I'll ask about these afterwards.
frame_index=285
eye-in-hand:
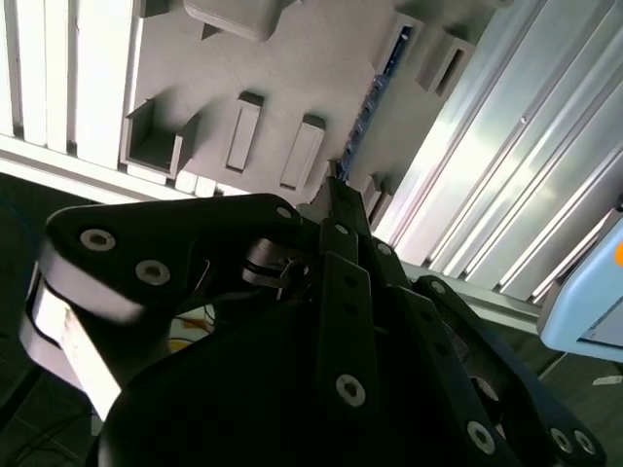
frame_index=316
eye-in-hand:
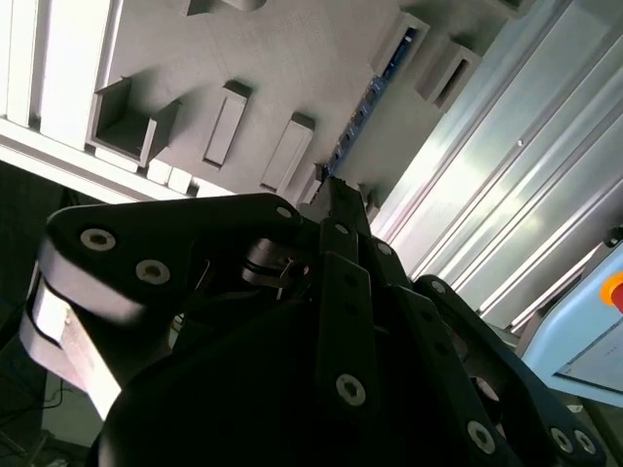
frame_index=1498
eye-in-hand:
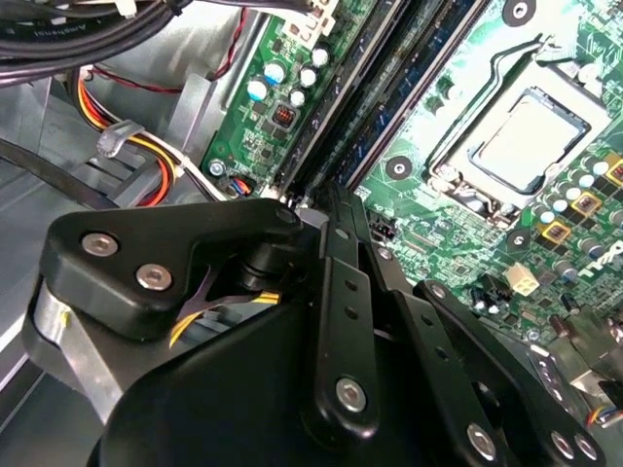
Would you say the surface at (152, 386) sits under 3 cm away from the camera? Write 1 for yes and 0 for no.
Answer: 0
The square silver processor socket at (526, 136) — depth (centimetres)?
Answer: 16.4 cm
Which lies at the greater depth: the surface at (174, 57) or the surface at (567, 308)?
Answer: the surface at (567, 308)
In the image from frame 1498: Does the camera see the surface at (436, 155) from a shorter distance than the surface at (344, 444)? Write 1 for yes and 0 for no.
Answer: 0
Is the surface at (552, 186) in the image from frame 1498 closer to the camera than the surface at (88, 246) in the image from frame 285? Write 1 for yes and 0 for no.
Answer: 0
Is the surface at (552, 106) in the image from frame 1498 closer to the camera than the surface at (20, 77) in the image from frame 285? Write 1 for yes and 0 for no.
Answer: 1
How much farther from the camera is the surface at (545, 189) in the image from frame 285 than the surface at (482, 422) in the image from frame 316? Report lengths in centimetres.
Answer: 24.1 cm
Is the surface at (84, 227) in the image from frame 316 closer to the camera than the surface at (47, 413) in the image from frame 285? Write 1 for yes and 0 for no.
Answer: 1
